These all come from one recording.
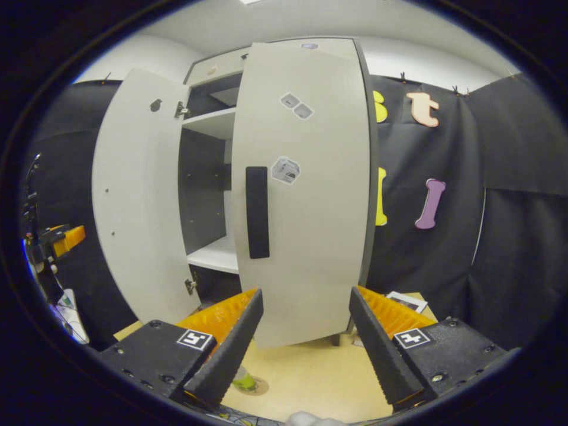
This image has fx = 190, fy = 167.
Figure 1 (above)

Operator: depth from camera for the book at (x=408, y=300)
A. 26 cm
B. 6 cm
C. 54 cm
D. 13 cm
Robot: C. 54 cm
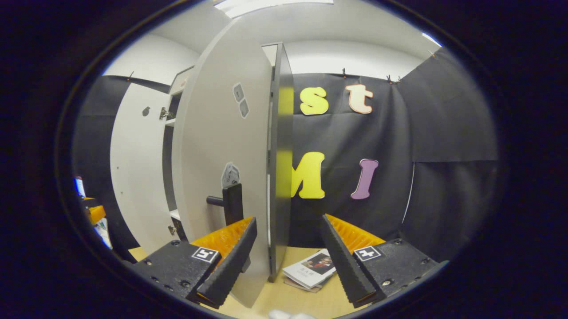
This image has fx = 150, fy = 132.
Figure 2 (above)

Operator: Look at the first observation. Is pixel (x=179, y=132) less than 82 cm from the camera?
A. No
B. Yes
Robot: B. Yes
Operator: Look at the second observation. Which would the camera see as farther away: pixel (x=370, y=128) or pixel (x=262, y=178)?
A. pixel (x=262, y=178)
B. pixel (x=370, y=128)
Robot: B. pixel (x=370, y=128)
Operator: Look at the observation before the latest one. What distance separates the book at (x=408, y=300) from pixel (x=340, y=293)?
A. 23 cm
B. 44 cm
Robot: B. 44 cm
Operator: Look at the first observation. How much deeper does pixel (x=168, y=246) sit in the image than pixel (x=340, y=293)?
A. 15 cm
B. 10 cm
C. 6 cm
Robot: B. 10 cm
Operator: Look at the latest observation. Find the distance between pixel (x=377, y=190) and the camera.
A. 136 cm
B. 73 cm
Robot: B. 73 cm
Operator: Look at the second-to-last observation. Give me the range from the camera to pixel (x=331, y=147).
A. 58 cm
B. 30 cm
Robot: B. 30 cm
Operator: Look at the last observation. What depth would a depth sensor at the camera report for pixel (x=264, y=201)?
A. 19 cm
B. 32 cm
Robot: B. 32 cm
